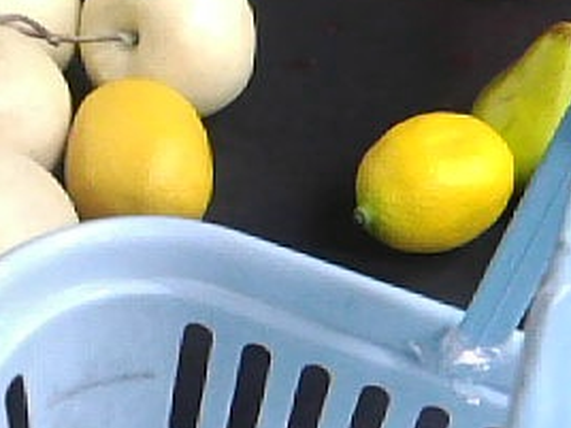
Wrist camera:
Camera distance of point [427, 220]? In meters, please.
0.483
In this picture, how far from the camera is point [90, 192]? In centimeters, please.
45.8
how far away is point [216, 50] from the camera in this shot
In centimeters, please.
52.6
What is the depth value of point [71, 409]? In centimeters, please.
29.9
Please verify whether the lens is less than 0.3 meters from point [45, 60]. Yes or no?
No.
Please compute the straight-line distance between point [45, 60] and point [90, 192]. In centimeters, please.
7.1
